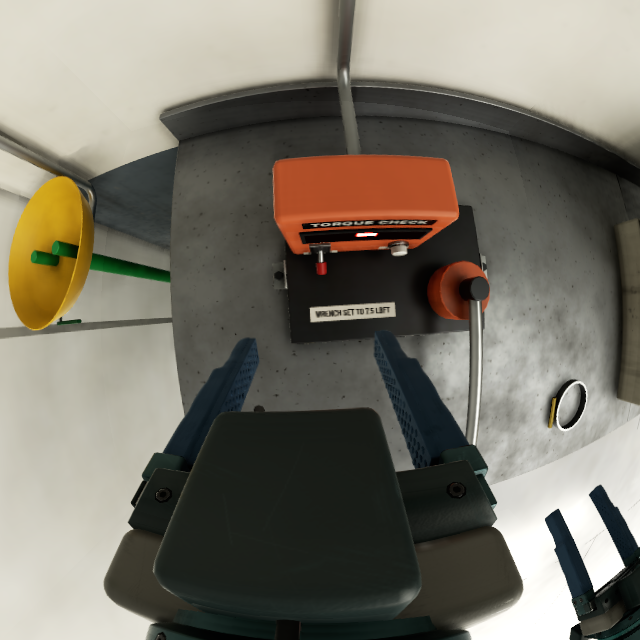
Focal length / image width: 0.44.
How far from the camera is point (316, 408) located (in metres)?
0.41

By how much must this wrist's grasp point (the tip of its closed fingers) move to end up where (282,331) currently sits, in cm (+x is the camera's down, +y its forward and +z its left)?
(0.1, 24.1, 5.3)

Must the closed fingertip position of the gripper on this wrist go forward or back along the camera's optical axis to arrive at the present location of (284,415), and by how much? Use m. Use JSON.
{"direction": "back", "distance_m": 0.120}

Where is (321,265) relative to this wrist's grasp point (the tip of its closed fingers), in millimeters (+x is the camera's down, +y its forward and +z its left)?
(-85, 179, -5)

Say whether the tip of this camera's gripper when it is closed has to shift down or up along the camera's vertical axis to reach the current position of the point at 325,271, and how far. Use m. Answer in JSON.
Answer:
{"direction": "up", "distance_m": 0.078}

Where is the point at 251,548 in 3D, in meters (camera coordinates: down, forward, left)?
(0.026, 0.024, 0.008)

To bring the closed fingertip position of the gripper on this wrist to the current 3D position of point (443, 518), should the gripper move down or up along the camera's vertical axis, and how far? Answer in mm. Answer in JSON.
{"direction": "down", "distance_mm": 24}

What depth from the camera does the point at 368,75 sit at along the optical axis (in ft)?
1.00

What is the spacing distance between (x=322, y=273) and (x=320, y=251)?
0.093 feet

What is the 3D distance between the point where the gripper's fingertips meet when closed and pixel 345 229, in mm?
149

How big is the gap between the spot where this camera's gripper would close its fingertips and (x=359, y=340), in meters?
0.25

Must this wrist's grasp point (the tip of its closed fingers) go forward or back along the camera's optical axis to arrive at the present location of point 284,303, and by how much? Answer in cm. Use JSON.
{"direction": "forward", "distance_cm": 24.0}

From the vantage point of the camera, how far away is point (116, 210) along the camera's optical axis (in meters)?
0.66

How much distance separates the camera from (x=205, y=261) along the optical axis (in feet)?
1.34

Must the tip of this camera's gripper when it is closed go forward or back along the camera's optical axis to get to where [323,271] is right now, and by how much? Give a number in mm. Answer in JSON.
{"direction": "forward", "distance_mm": 184}

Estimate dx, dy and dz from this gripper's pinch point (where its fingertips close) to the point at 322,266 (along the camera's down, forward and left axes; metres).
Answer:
(-0.084, 0.180, -0.006)

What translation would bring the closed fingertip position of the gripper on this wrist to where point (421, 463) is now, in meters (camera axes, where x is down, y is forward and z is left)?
(0.031, -0.089, -0.036)

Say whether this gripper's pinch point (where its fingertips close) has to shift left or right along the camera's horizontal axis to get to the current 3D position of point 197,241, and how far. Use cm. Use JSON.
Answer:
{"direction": "left", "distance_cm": 19.4}
